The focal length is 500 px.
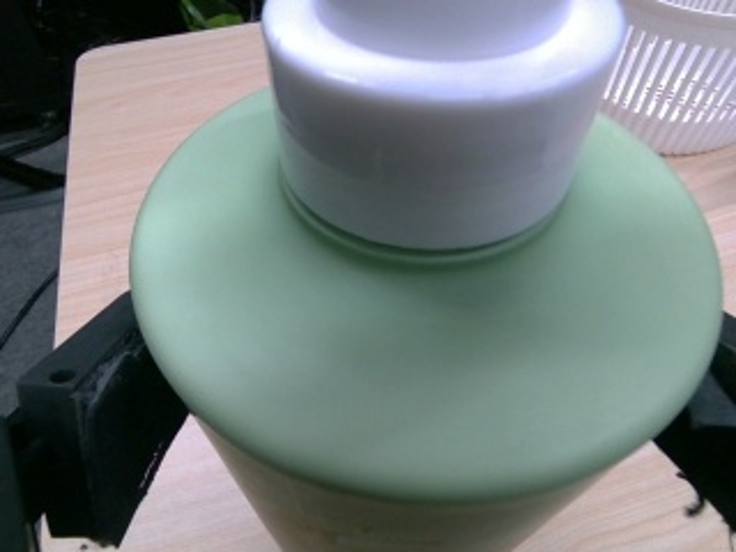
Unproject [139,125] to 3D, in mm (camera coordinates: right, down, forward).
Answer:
(-183, -121, 393)

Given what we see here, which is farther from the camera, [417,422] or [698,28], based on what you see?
[698,28]

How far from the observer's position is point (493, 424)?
2.04 inches

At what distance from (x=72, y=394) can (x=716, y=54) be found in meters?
0.381

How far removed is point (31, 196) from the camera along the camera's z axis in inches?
55.47

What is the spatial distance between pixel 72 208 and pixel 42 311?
39.38 inches

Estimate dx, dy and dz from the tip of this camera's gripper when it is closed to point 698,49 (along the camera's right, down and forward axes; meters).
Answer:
(0.194, -0.145, 0.194)

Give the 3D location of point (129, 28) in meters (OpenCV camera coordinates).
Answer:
(-0.798, -0.830, 1.638)

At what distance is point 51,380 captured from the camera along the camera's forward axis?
0.064 metres

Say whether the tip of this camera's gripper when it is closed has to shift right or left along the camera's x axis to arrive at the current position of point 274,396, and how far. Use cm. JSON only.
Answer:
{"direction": "left", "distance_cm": 1.8}

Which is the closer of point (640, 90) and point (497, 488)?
point (497, 488)

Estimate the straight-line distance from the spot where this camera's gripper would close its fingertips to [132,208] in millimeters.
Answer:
285

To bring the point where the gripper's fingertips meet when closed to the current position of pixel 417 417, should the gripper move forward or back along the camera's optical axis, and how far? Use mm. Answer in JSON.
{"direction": "back", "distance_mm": 61}

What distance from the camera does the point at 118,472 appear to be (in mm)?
68

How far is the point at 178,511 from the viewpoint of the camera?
213 mm

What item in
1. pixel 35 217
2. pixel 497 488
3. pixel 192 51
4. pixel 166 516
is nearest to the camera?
pixel 497 488

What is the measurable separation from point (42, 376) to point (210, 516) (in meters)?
0.176

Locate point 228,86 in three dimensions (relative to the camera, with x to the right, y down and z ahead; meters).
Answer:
(-0.121, -0.165, 0.428)

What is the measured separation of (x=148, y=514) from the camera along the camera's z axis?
0.696 ft

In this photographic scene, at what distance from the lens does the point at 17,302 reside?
1170 millimetres

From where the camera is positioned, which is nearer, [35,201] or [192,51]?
[192,51]

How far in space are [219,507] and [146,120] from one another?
313mm

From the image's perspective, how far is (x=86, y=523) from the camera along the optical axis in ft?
0.213

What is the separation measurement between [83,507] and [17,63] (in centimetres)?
174.0

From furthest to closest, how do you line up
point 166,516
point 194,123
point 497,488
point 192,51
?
1. point 192,51
2. point 194,123
3. point 166,516
4. point 497,488

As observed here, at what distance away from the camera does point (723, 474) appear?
0.069 meters

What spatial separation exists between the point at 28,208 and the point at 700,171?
5.173 ft
